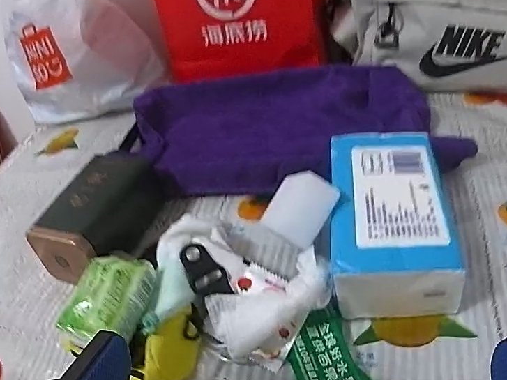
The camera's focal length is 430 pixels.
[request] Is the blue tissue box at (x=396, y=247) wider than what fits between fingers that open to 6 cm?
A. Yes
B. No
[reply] A. Yes
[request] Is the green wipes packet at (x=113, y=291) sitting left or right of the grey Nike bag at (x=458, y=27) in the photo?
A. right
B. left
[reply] B. left
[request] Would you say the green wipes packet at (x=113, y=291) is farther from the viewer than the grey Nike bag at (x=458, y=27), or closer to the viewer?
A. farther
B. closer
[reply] B. closer
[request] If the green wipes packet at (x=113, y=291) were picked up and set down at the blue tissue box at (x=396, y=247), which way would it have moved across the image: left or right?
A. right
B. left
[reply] A. right
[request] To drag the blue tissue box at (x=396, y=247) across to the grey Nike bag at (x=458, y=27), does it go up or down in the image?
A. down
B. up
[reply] B. up
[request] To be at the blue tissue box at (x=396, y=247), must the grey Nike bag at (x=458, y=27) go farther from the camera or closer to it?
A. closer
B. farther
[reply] A. closer
